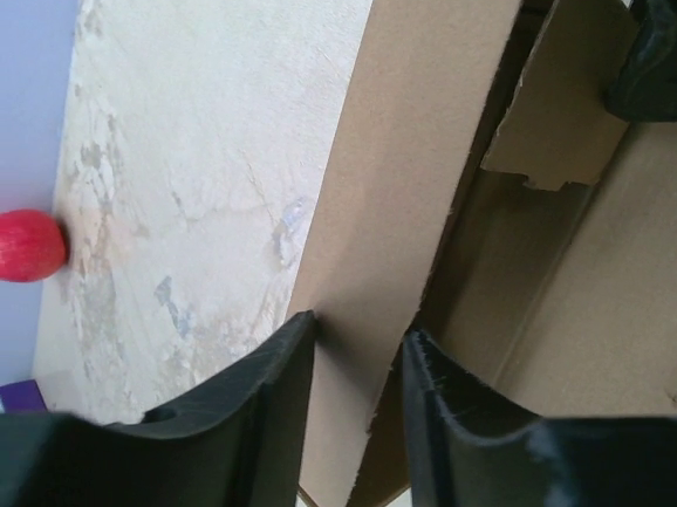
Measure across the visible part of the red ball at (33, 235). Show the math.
True span: about 7.4 cm
Endpoints: (33, 210), (33, 280)
Apparent span = 280 - 210 = 70 px
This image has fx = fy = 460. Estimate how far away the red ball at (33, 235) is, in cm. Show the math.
Distance = focal length * true span / apparent span = 460 * 7.4 / 70 = 48.6 cm
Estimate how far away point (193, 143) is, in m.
0.34
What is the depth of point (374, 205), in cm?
12.9
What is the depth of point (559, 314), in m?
0.19
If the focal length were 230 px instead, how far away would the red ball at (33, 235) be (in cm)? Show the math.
Distance = focal length * true span / apparent span = 230 * 7.4 / 70 = 24.3 cm
